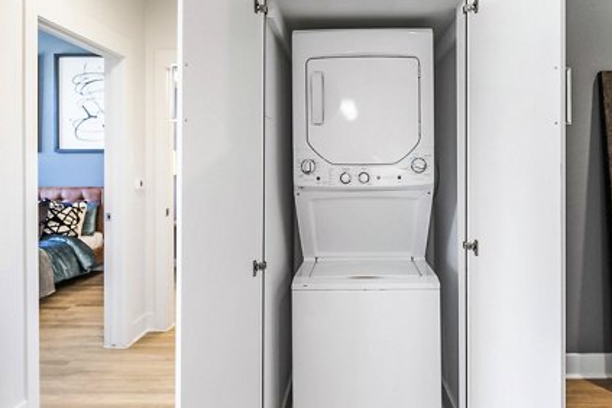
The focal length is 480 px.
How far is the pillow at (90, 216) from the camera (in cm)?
537.9
